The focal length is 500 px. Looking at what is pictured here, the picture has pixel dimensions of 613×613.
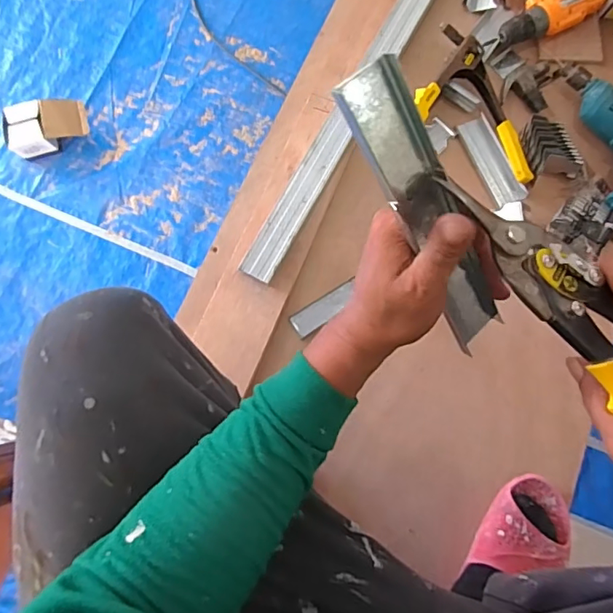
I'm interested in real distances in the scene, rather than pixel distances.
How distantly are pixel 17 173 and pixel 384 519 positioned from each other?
4.921 ft

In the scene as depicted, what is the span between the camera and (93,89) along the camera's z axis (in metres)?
1.605

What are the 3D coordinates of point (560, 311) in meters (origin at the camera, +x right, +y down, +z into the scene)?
(0.147, 0.001, 0.280)

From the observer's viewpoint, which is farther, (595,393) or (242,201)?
(242,201)

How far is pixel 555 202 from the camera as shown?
724 mm

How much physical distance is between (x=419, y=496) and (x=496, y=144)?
528mm

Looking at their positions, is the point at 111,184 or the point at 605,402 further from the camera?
the point at 111,184

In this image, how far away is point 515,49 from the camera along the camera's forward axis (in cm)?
77.2

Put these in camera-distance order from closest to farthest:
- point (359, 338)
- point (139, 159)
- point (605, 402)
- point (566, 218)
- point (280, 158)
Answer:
point (605, 402) → point (359, 338) → point (566, 218) → point (280, 158) → point (139, 159)

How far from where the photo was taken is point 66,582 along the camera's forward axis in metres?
0.332

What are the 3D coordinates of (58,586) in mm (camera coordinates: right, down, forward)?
(-139, 155, 329)

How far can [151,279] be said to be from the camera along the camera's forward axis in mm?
1513

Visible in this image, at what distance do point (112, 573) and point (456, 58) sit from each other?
0.744 meters

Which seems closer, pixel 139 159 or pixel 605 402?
pixel 605 402

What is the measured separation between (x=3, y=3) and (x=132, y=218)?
908 millimetres

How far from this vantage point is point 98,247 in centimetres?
154.2

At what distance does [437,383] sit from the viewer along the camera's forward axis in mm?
738

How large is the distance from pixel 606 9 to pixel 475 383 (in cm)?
65.2

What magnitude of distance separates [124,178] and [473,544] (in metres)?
1.355

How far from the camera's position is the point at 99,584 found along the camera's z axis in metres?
0.329

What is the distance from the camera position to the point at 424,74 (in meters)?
0.788

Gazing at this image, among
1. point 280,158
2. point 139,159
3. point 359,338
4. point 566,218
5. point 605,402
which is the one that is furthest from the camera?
point 139,159

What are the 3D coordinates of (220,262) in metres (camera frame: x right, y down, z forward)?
(-0.124, -0.072, 0.758)
